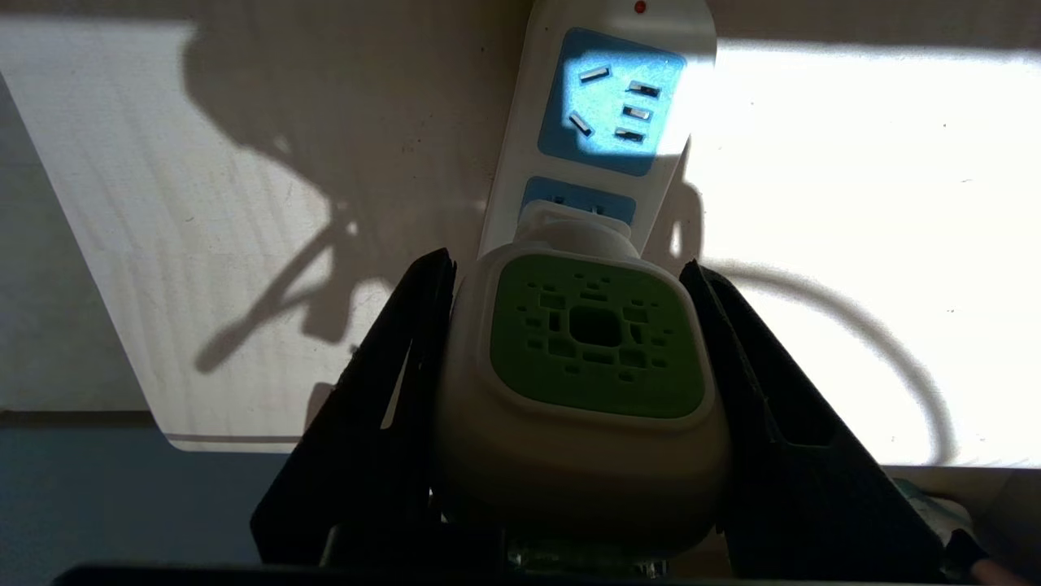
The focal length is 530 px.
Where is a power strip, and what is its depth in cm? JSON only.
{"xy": [620, 54], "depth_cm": 13.0}
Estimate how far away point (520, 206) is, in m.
0.151
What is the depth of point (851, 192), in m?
0.198
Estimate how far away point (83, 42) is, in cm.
16.8
